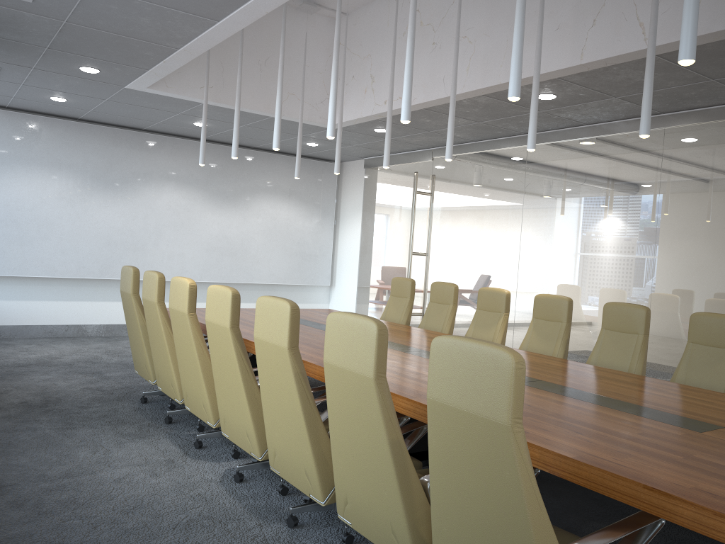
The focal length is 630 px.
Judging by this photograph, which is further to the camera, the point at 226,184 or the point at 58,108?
the point at 226,184

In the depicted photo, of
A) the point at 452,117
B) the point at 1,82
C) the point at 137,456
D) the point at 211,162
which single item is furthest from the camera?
the point at 211,162

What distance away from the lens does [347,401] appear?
9.80 feet

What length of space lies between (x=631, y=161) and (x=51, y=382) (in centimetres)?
720

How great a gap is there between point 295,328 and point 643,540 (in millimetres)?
1918

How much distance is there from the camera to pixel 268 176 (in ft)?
38.8

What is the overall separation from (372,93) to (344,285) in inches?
202

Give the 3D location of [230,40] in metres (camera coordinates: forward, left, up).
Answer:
(8.12, 1.71, 3.00)

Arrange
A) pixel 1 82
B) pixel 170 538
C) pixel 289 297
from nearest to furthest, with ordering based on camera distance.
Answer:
pixel 170 538
pixel 1 82
pixel 289 297

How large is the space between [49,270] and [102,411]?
15.2ft

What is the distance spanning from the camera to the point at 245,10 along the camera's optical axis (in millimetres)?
4841

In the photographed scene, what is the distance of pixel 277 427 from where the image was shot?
376 cm

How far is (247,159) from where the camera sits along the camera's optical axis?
37.9 ft

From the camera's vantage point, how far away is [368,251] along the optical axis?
11891mm

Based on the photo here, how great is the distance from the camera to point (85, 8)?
5.05m

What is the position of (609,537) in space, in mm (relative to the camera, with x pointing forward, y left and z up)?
(2330, -916, -987)

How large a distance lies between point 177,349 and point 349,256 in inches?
295

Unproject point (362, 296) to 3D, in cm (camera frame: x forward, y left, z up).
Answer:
(1201, 1, -47)

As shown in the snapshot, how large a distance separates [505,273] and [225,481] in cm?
569

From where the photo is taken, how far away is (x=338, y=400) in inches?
120

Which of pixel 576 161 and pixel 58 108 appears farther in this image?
pixel 58 108

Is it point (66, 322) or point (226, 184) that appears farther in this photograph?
point (226, 184)

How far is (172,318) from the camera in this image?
507 centimetres
